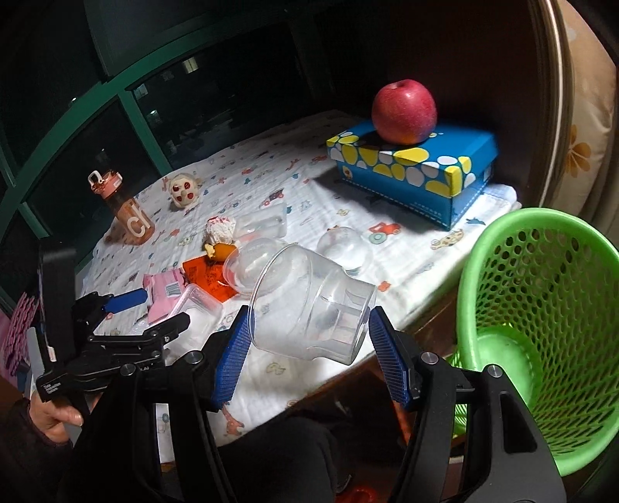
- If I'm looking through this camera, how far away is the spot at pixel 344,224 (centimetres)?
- 32.6 centimeters
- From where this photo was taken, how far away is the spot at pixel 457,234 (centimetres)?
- 24.3 centimeters
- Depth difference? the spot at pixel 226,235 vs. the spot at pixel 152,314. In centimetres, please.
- 10.7 centimeters
